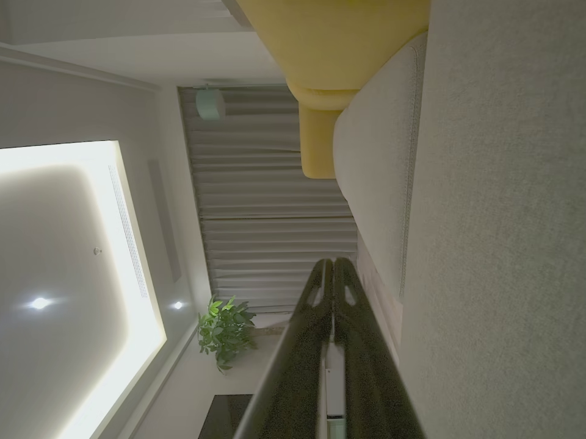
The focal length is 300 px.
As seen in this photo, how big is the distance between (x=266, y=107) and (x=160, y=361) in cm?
313.4

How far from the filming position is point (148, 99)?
11.620 feet

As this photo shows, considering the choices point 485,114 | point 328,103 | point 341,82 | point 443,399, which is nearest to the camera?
point 485,114

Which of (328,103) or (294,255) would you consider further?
(294,255)

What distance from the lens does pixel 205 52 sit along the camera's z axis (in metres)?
2.09

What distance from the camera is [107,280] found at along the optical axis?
2.92 m

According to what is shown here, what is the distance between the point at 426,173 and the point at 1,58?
2529mm

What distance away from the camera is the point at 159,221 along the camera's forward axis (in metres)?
3.72

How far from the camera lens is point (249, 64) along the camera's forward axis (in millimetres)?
2497

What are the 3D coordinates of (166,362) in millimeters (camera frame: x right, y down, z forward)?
(-1463, 1663, 3540)

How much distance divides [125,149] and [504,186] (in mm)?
3520

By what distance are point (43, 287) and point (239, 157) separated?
225.9 centimetres

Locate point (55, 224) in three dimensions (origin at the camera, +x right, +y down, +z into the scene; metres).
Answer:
(-1.754, 0.044, 2.413)

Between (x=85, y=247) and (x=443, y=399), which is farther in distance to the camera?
(x=85, y=247)

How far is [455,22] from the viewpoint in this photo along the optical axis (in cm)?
26.0

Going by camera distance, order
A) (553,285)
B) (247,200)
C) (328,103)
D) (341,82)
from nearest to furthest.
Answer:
(553,285) → (341,82) → (328,103) → (247,200)

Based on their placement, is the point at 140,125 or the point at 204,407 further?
the point at 140,125

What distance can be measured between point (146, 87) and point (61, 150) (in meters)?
1.32

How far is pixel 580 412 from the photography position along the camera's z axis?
4.54 inches

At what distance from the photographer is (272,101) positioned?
358.8 cm

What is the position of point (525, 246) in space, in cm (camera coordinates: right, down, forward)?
(13.4, 1.5, 15.6)

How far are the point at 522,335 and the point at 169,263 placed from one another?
4.12 m

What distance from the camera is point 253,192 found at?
12.763 ft
